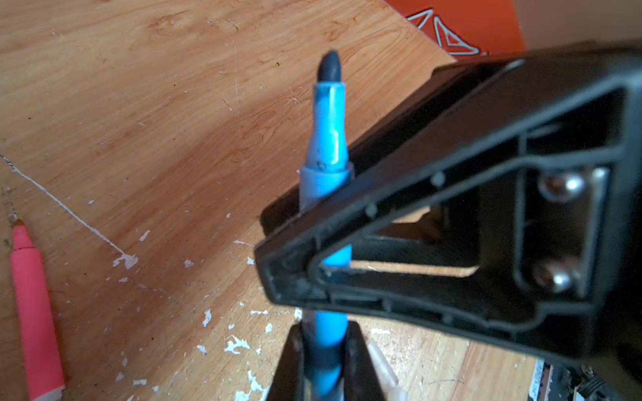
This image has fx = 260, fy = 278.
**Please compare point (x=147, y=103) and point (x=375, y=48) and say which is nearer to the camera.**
point (x=147, y=103)

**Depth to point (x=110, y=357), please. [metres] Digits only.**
0.190

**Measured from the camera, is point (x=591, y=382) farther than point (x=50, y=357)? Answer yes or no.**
Yes.

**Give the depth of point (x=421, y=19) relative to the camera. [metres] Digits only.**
0.532

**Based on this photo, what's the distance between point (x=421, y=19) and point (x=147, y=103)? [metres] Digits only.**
0.534

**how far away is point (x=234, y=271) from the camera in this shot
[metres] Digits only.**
0.233

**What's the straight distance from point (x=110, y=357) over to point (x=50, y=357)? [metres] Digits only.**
0.032

